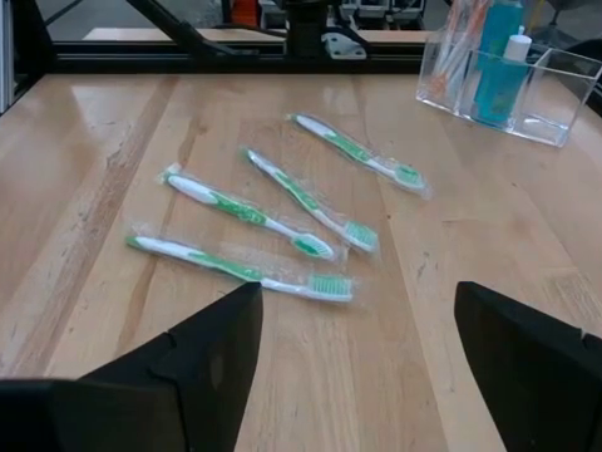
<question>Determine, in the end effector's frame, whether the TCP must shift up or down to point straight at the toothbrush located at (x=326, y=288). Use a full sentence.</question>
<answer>In the tool frame, pointing straight at the toothbrush located at (x=326, y=288) requires the gripper to move down.</answer>
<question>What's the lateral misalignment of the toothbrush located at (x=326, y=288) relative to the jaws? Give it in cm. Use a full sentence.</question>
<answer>To be in line with the toothbrush located at (x=326, y=288), the fingertips should slide 0.6 centimeters left.</answer>
